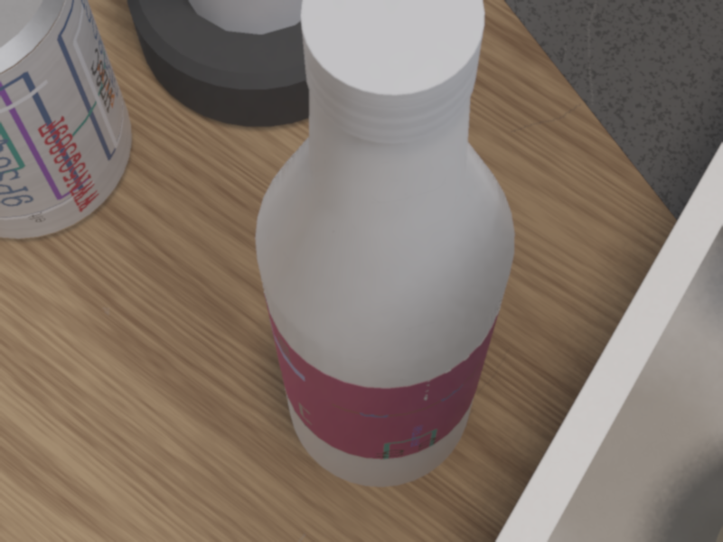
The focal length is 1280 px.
### I want to know how far the surface at (347, 402) is from the camera.
A) 0.80 m
B) 0.51 m
C) 0.32 m
C)

### depth of the bottle seen at (385, 239)
A) 0.53 m
B) 0.25 m
B)

### quick check: the surface at (374, 268) or the surface at (581, 503) closer to cam?
A) the surface at (581, 503)
B) the surface at (374, 268)
B)

### Okay, how far behind the surface at (482, 189) does the surface at (49, 161) sit?
A) 0.06 m
B) 0.26 m
C) 0.52 m
D) 0.13 m
D)

### What distance is there between the bottle seen at (385, 239) and the surface at (480, 522)?
A) 0.08 m
B) 0.18 m
B)

